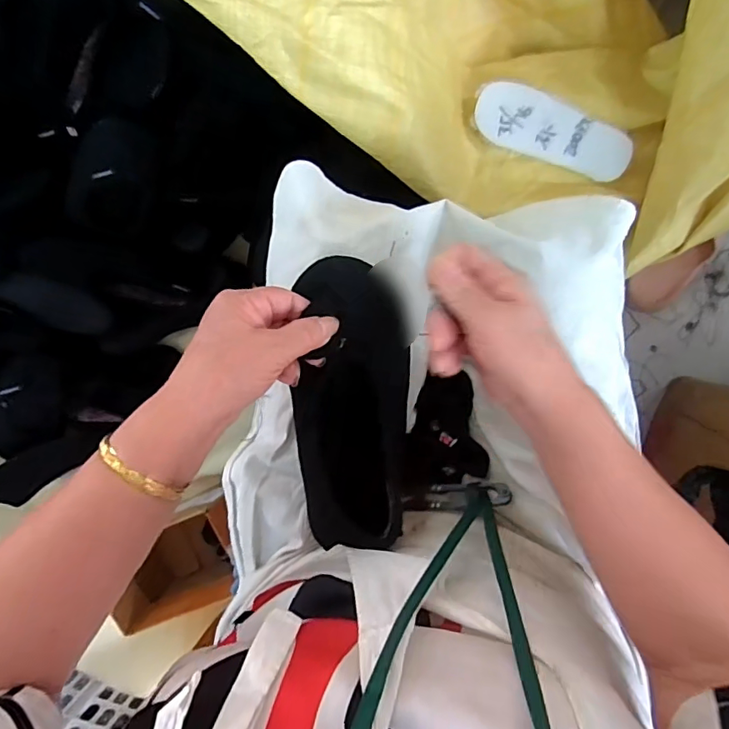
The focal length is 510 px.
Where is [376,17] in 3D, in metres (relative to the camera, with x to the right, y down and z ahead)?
(0.014, -0.371, 0.527)

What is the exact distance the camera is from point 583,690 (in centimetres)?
23.7

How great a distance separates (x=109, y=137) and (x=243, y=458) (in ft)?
1.31

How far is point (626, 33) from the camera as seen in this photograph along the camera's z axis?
623mm

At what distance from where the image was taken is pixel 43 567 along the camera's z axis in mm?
292

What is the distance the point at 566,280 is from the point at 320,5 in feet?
1.24

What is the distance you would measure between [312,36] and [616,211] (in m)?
0.35

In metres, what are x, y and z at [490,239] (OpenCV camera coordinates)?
(0.108, -0.107, 0.425)

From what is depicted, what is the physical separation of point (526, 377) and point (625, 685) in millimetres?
228

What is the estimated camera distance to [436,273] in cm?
33.3

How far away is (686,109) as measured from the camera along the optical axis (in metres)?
0.51

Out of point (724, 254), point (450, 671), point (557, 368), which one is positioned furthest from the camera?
point (724, 254)

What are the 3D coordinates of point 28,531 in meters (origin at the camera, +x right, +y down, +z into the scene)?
(-0.189, 0.094, 0.300)

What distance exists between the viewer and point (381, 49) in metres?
0.54

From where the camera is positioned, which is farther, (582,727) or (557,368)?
(557,368)

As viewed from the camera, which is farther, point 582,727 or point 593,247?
point 593,247

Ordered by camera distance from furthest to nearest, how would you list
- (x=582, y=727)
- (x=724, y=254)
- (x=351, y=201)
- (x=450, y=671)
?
(x=724, y=254), (x=351, y=201), (x=450, y=671), (x=582, y=727)

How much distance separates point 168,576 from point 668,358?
923mm

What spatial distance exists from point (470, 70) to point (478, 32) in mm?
58

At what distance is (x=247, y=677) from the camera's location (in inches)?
9.30

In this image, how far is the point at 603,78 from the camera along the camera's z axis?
0.61m

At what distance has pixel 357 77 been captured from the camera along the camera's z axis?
1.720ft

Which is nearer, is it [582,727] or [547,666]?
[582,727]
